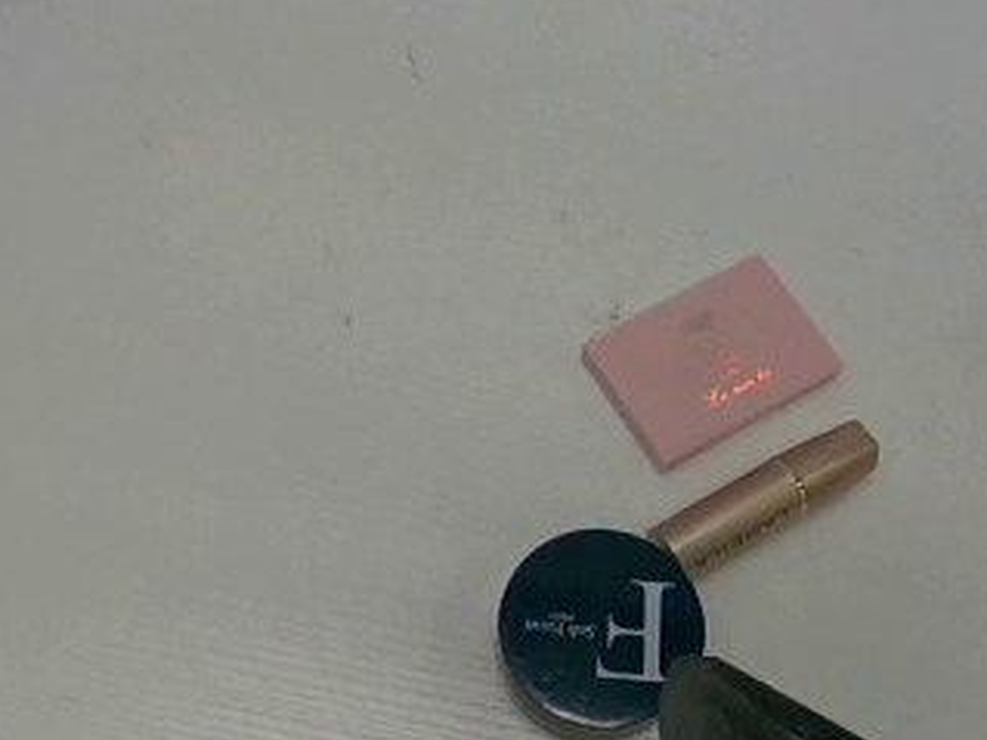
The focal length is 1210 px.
Laying a cloth over one half of the frame, right or left, which half leaves the pink palette covered?
right

Which direction, right or left, would you tug the pink palette to get it farther from the middle of the image?
right

